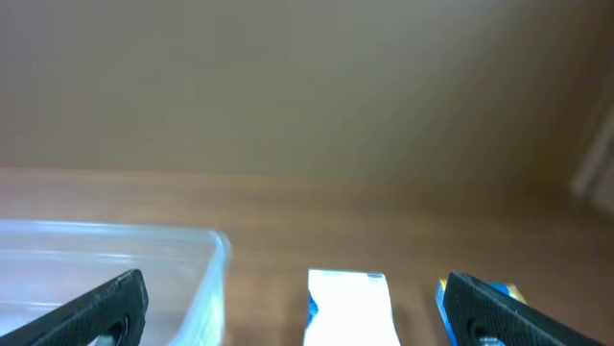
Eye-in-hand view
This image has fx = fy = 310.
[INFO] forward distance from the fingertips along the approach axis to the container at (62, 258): 238mm
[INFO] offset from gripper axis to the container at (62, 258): left by 310mm, down by 192mm
